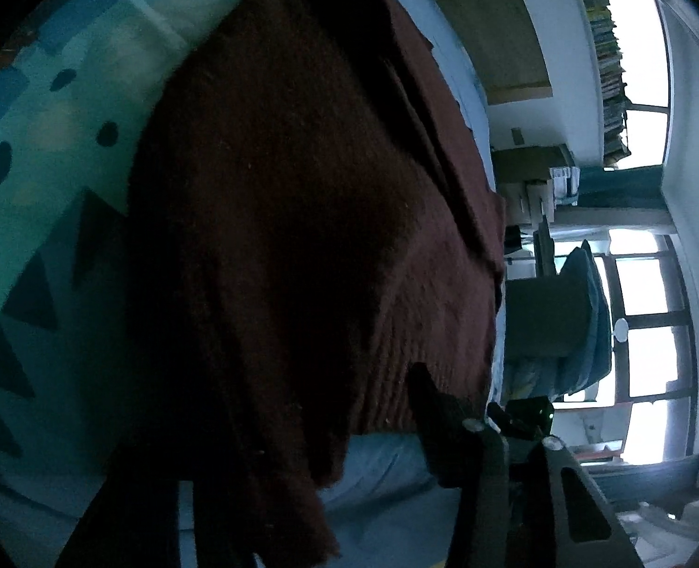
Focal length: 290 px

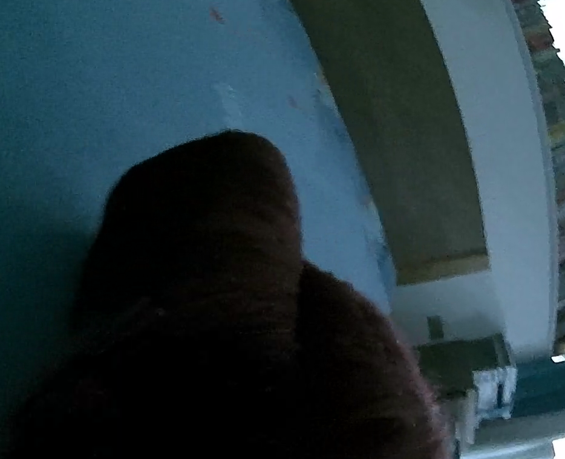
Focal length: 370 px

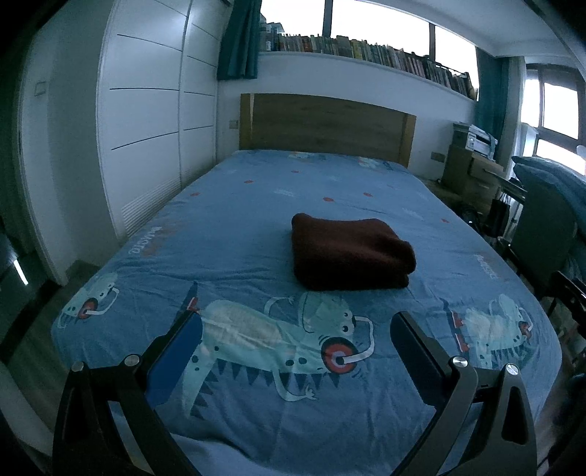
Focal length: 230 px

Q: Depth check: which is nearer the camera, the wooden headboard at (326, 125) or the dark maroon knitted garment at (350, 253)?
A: the dark maroon knitted garment
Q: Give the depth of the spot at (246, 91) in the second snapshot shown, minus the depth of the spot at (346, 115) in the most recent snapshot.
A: -110 cm
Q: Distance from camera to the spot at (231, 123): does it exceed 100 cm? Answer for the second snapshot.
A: no
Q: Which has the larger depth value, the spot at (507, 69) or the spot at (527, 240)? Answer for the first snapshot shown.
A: the spot at (527, 240)
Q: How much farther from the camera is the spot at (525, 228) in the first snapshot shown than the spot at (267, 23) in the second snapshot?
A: 111 cm
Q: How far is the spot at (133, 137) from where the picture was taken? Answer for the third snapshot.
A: 89 cm
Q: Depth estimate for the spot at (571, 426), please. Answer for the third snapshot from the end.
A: 199 cm
